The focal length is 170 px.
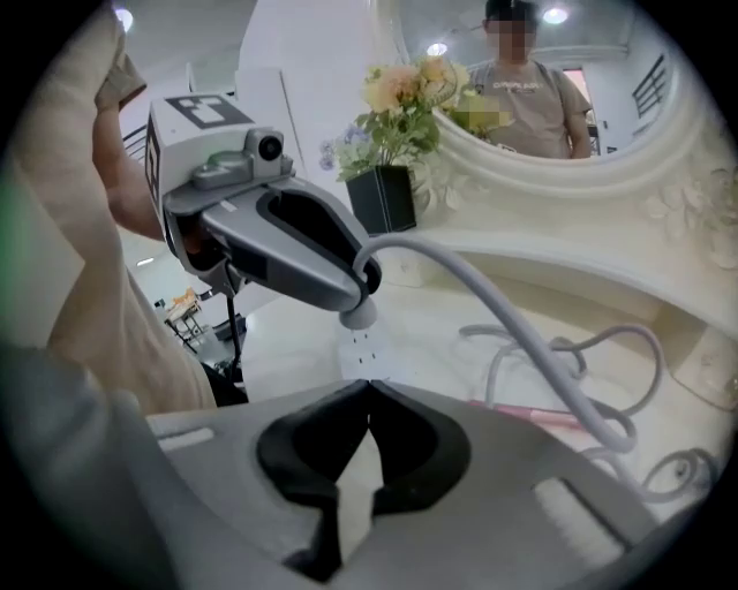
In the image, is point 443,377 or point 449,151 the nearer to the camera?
point 443,377

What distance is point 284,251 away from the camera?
2.98 inches

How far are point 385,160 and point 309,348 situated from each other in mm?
342

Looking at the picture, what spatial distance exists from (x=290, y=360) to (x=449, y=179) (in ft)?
1.32

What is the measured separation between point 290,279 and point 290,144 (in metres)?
1.11

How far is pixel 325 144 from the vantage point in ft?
1.22

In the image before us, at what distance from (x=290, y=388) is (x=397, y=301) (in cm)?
20.7

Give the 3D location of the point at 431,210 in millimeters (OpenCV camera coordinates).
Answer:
(127, -168, 324)

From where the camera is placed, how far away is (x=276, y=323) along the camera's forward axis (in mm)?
346

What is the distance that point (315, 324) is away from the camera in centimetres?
30.2

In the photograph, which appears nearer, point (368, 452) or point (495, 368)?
point (368, 452)

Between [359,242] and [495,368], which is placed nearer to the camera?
[359,242]

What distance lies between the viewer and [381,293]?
32.9 centimetres

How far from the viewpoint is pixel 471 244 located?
0.624 feet

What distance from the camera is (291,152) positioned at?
2.489 ft

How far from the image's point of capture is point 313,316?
1.072ft

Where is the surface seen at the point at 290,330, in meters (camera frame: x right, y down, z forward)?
(-0.150, 0.071, 0.308)

